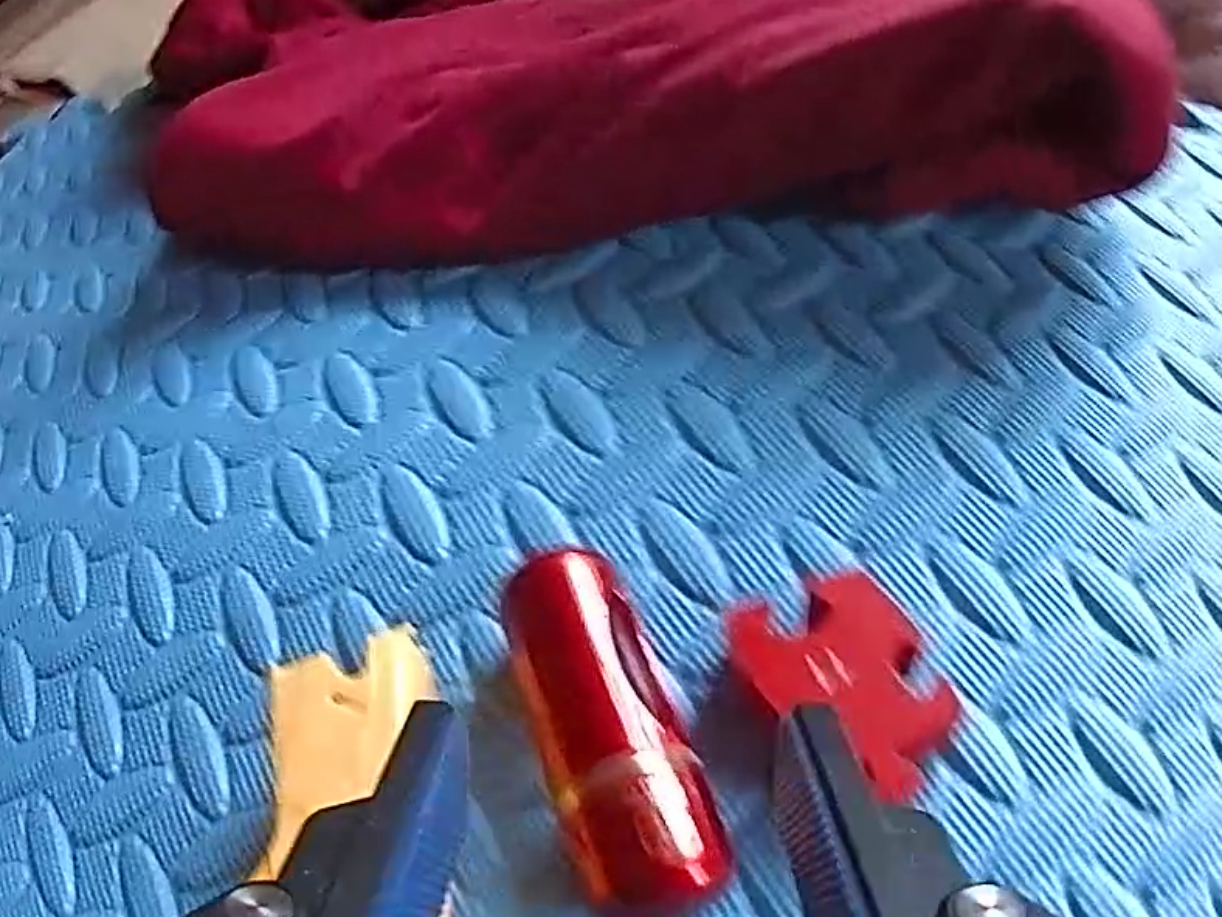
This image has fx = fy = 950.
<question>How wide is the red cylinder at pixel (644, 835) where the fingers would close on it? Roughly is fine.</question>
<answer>1 inch</answer>
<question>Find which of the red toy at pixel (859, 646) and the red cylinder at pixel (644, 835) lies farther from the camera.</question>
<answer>the red toy</answer>
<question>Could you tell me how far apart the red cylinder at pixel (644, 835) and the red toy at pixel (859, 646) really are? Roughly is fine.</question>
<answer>2 inches</answer>
